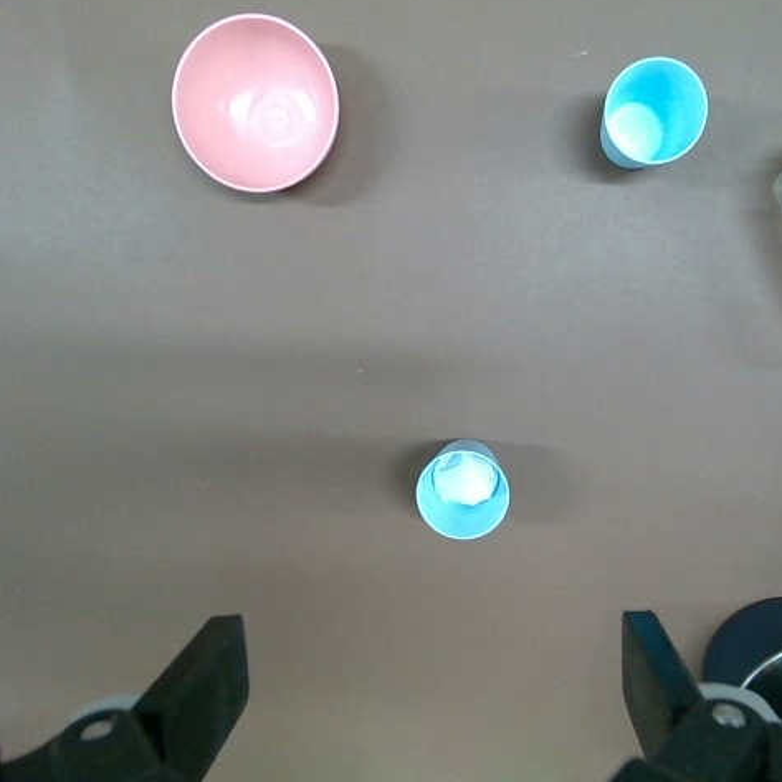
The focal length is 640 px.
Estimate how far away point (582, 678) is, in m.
0.640
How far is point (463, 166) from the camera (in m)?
0.560
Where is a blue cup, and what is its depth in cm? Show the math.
Position in the image: (657, 108)
Opposite edges: (653, 58), (653, 164)
Size in pixels = 164 − 58 = 106 px
Real size ≈ 8.8 cm
Distance = focal length × real size / size in pixels = 640 × 8.8 / 106 = 53.1 cm
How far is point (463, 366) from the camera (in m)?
0.589
